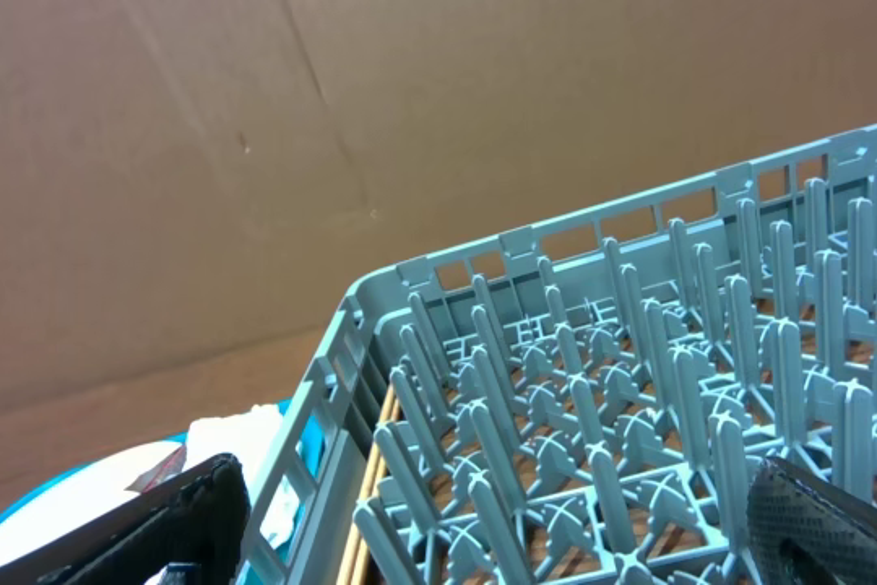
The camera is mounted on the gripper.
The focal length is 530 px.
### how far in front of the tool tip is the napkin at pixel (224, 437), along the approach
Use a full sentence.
Ignoring sideways offset, the napkin at pixel (224, 437) is ahead of the fingertips along the gripper's axis by 22.5 cm.

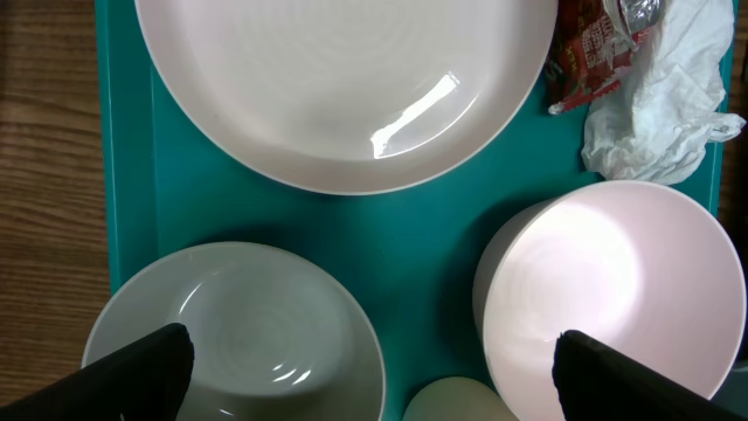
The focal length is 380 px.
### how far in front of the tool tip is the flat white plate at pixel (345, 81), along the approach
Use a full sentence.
Ignoring sideways offset, the flat white plate at pixel (345, 81) is ahead of the fingertips along the gripper's axis by 12.4 cm.

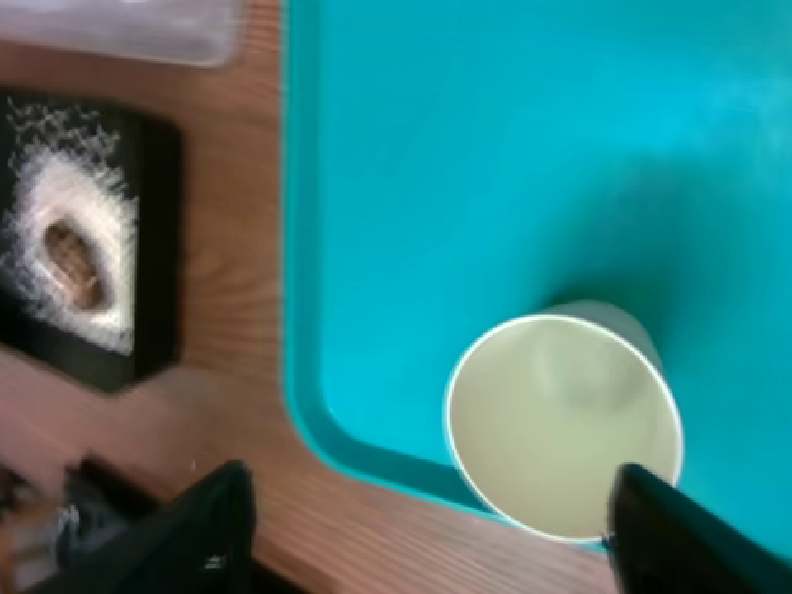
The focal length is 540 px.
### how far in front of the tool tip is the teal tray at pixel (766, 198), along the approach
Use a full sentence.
Ignoring sideways offset, the teal tray at pixel (766, 198) is ahead of the fingertips along the gripper's axis by 13.9 cm.

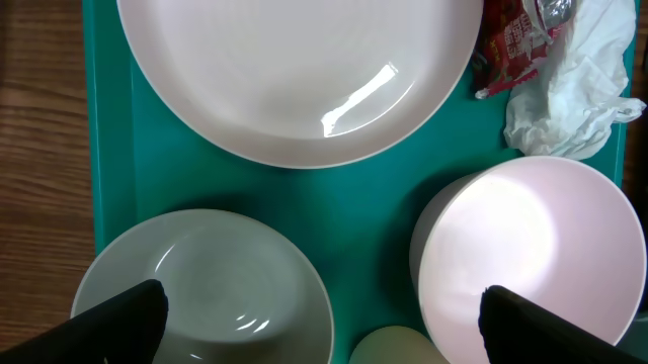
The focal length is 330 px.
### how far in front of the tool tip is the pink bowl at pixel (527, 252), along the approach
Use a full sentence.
Ignoring sideways offset, the pink bowl at pixel (527, 252) is ahead of the fingertips along the gripper's axis by 9.6 cm.

